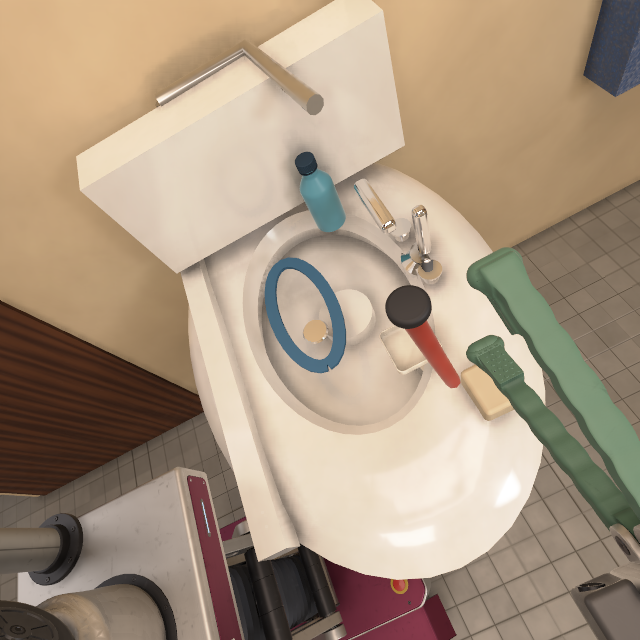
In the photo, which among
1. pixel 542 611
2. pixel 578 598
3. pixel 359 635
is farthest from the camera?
pixel 542 611

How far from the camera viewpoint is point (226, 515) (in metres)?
1.621

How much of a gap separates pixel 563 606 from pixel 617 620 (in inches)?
54.63

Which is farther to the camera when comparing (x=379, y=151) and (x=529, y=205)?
(x=529, y=205)

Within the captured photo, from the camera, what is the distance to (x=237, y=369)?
824mm

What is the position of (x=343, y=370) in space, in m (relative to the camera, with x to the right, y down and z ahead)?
(0.050, 0.108, 0.885)

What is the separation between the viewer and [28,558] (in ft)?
1.717

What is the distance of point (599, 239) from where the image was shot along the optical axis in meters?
1.632

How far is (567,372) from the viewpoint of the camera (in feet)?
0.602

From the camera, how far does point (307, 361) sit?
772 millimetres

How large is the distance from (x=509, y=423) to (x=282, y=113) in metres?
0.637

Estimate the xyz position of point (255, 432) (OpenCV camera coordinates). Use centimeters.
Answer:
(-11.7, 20.3, 74.5)

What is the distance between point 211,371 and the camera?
807mm

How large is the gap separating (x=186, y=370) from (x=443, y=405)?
44.00 inches

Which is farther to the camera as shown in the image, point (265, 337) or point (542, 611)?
point (542, 611)

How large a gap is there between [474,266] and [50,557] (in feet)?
2.151

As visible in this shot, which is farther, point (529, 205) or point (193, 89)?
point (529, 205)

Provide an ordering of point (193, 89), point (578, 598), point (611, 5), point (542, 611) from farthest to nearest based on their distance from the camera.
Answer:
point (542, 611) > point (611, 5) > point (193, 89) > point (578, 598)

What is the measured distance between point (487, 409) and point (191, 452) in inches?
58.53

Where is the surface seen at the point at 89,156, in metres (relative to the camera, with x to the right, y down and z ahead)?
(-0.407, -0.289, 0.728)

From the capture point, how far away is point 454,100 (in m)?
1.030

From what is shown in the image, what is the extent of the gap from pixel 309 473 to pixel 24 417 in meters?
1.195

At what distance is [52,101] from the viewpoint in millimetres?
715
